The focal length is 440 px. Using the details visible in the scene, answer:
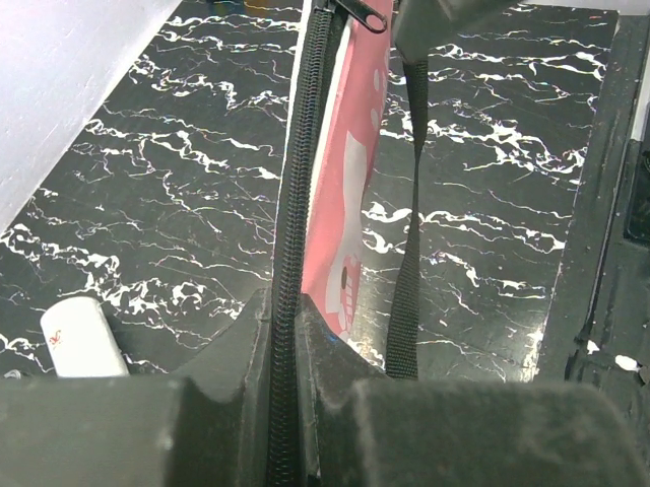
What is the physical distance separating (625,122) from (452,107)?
19.5 cm

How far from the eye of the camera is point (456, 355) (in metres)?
0.443

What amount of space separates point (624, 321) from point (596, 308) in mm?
24

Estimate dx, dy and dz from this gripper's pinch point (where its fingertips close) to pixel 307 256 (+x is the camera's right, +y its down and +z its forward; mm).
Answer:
(8, -15, 3)

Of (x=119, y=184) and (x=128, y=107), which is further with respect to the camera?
(x=128, y=107)

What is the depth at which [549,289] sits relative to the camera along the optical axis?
1.514ft

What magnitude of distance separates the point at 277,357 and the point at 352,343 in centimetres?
36.4

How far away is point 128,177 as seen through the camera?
2.031 ft

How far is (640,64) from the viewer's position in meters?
0.583

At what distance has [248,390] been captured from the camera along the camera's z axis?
0.070m

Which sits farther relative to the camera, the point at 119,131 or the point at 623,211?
the point at 119,131

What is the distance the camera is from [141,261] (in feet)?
1.796

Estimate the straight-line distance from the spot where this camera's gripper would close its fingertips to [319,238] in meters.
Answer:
0.032

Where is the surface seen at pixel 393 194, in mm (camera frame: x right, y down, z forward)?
(81, -59, 540)

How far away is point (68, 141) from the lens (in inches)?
26.39

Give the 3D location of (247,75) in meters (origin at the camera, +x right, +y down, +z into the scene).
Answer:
(-0.122, -0.262, 0.680)

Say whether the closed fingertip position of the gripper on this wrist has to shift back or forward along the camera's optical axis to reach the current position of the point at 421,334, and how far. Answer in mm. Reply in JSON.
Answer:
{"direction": "forward", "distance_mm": 310}

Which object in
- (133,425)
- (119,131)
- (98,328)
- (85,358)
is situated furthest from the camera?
(119,131)

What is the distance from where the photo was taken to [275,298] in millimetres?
123

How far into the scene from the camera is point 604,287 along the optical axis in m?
0.458

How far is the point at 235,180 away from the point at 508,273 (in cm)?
35.1

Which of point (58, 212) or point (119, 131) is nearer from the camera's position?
point (58, 212)

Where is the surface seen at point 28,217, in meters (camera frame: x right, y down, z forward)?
(-0.436, -0.038, 0.612)

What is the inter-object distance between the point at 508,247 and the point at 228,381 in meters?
0.467

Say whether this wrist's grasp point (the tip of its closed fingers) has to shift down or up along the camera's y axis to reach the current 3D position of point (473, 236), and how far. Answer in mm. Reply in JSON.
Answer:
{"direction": "up", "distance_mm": 26}

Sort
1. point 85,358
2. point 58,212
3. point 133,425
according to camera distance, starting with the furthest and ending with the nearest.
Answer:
1. point 58,212
2. point 85,358
3. point 133,425
